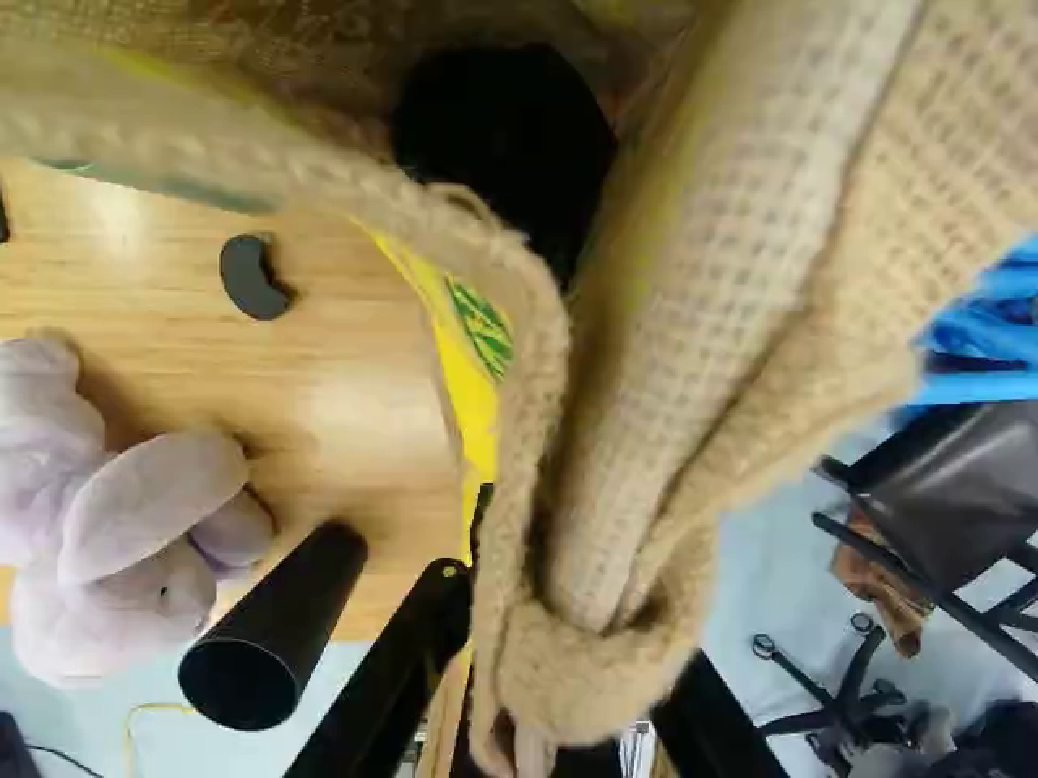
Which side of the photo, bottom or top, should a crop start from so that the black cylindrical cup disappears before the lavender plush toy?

Bottom

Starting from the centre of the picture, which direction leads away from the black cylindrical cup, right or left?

Right

